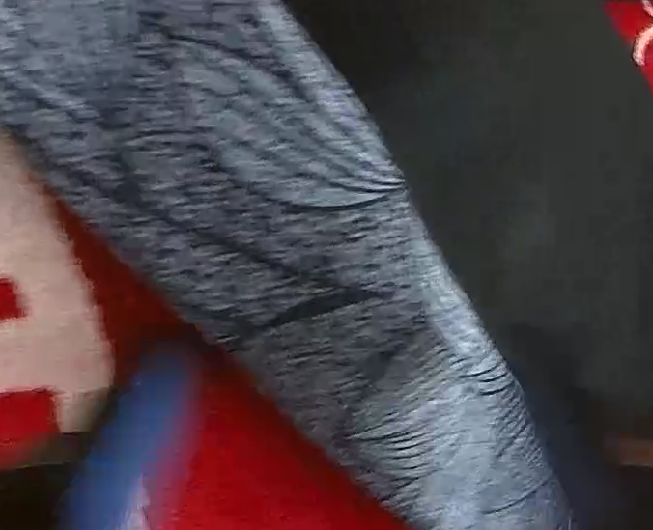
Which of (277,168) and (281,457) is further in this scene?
(281,457)

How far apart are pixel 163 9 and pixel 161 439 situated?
0.081 meters

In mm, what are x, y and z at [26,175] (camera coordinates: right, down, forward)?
(-59, -16, 106)

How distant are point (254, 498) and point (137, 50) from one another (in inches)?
4.00

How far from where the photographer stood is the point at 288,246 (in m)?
0.104

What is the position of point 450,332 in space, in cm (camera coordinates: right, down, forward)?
(2.5, 1.4, 12.1)

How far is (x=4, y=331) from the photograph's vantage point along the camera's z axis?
0.105 metres

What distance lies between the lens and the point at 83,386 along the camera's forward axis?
0.370 ft

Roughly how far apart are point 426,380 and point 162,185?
0.220ft

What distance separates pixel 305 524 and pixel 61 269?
85 millimetres

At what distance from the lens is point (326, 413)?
0.122m

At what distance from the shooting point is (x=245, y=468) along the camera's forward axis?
0.132 m

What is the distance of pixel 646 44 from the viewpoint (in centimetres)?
19.6

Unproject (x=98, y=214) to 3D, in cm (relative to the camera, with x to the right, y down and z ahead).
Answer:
(-3.9, -0.8, 9.5)

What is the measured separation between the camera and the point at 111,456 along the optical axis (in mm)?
105

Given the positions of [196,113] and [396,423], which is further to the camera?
[396,423]

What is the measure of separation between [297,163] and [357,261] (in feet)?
0.070

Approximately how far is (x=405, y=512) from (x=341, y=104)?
100mm

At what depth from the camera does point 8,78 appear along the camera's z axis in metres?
0.082

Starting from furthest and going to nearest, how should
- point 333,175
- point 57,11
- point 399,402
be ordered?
point 399,402 > point 333,175 > point 57,11

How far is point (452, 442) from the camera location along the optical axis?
13.4 centimetres

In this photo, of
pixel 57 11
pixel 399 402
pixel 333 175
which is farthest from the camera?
pixel 399 402

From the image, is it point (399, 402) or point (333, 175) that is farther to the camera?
point (399, 402)
